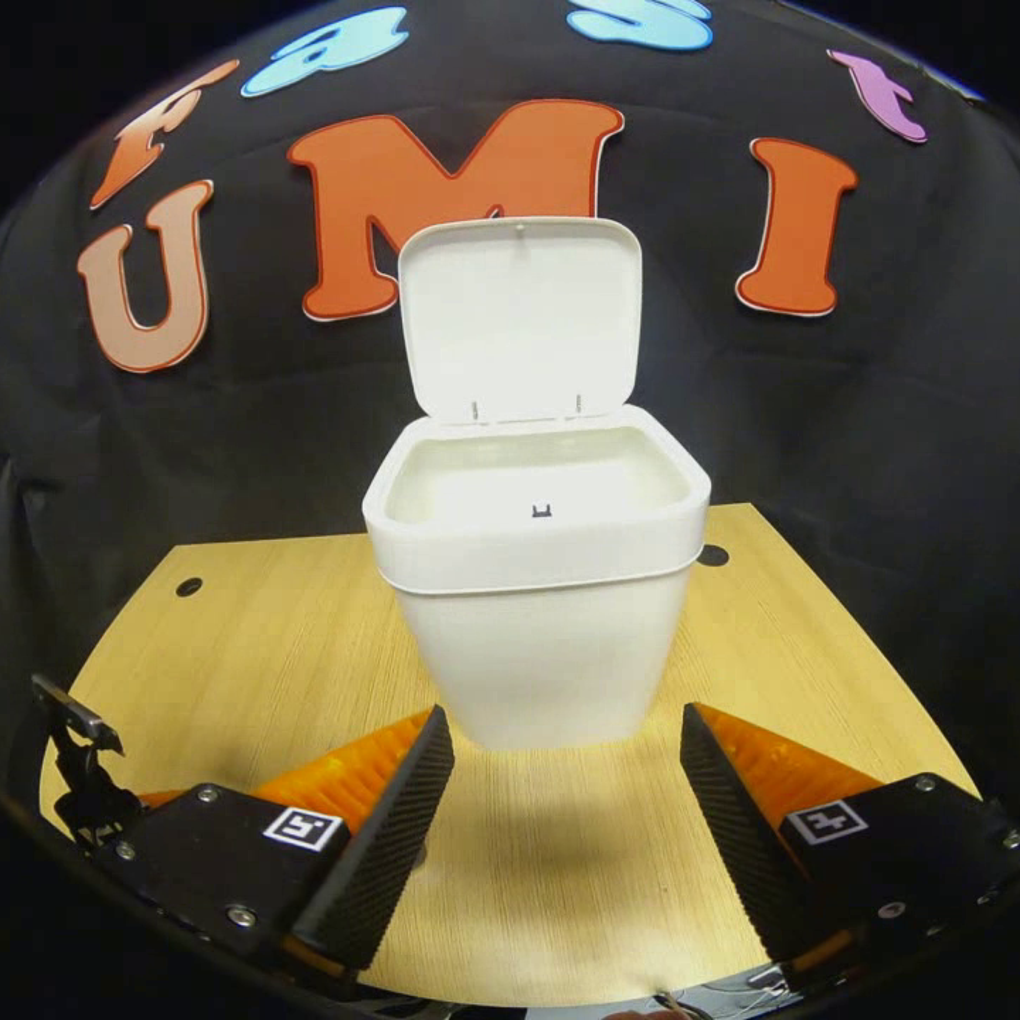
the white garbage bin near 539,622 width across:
19.8 centimetres
